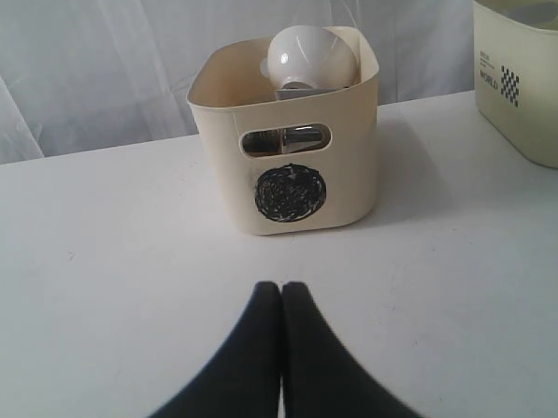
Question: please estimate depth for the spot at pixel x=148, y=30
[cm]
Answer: Approximately 71.1 cm

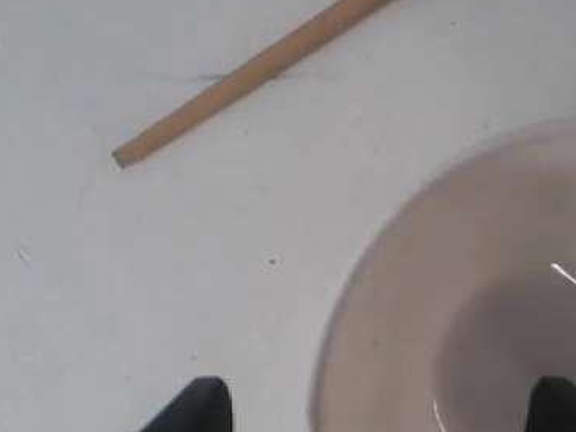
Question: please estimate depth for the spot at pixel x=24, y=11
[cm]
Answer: Approximately 20.5 cm

